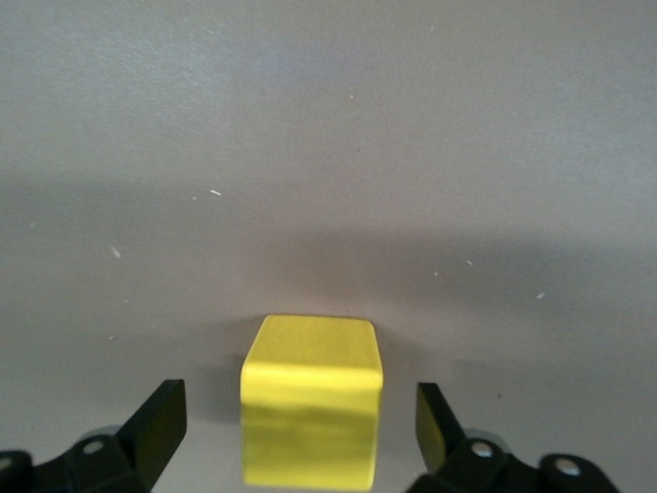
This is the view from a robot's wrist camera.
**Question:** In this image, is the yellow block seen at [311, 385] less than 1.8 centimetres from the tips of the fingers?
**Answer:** No

